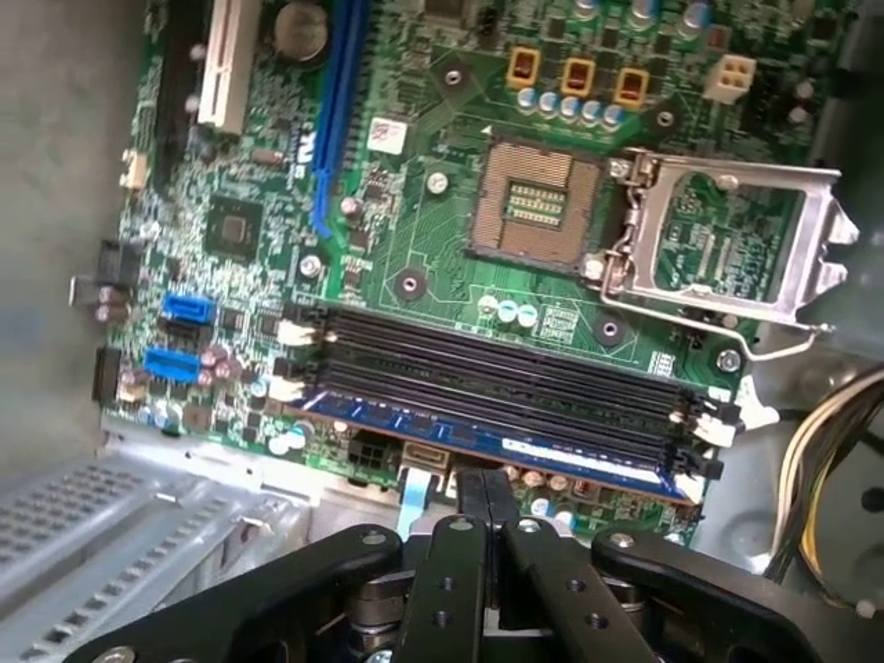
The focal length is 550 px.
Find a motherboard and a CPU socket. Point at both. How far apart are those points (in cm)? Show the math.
Motherboard: pixel (416, 249), depth ≈ 20.3 cm
CPU socket: pixel (532, 200), depth ≈ 19.5 cm
Gap in the image plane ≈ 4.5 cm
Depth gap = 20.3 − 19.5 = 0.8 cm
Total distance = √(gap in the image plane² + depth gap²) = √(4.5² + 0.8²) = 4.6 cm
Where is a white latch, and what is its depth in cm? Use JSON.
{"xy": [712, 433], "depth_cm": 18.4}
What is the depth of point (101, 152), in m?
0.20
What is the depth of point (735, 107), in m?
0.18
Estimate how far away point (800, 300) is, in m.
0.17
